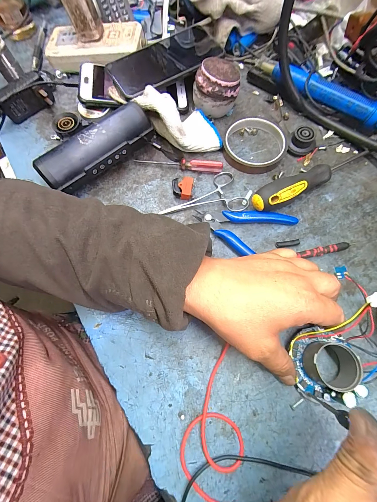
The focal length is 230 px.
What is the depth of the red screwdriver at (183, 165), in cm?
32.2
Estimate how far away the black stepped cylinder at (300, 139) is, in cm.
32.1
